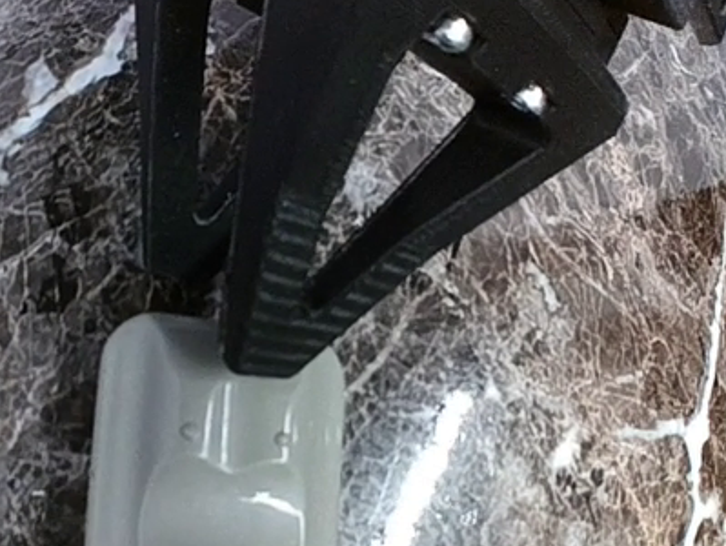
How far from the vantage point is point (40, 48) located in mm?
134

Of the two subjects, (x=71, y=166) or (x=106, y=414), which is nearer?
(x=106, y=414)

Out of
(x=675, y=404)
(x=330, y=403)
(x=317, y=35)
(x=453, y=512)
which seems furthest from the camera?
(x=675, y=404)

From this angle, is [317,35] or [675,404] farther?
[675,404]

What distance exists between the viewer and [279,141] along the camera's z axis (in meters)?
0.080

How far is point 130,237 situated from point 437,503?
0.312ft

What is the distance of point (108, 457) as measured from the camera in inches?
3.91

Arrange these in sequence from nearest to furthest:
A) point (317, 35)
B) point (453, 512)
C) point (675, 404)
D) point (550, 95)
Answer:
point (317, 35), point (550, 95), point (453, 512), point (675, 404)

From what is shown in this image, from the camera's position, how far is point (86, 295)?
4.82 inches

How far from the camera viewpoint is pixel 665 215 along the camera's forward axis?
0.716 feet

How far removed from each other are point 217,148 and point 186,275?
0.035m

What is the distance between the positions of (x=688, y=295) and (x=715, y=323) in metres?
0.019

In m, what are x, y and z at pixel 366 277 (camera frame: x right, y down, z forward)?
(0.001, 0.001, 0.104)

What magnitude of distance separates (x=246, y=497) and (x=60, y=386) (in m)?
0.046

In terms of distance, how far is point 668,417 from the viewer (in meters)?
0.189

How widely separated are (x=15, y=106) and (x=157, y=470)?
3.60 inches

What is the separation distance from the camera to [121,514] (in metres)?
0.096

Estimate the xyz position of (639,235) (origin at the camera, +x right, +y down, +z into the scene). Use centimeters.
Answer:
(9.8, -1.4, 20.7)

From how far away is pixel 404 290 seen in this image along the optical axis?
0.515ft

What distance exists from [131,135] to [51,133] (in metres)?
0.019

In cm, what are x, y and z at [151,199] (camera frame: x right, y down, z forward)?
(-4.1, -1.5, 11.6)

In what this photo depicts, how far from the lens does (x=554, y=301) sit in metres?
0.179
